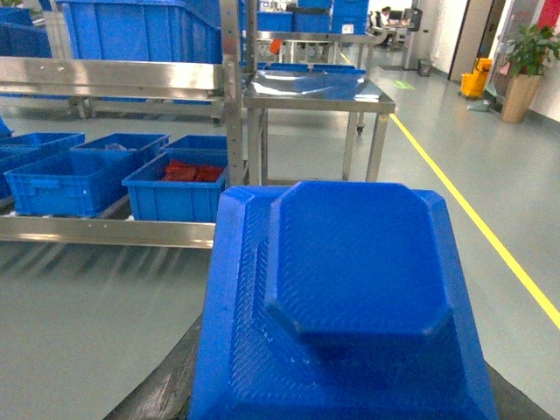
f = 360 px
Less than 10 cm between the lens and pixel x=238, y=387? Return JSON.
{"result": true}
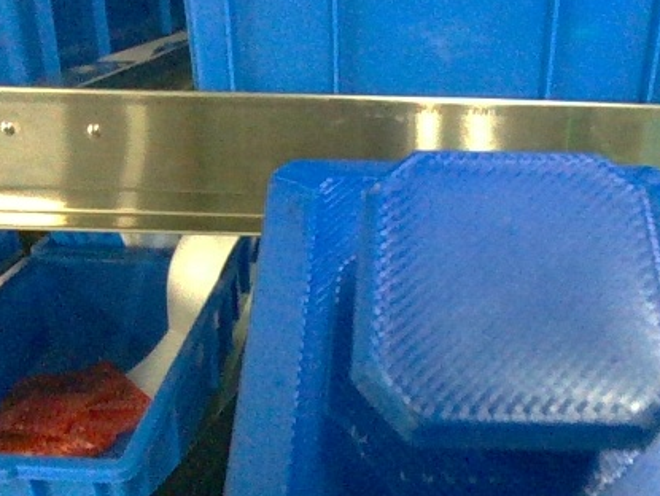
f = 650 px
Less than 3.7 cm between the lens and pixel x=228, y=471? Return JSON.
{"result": false}
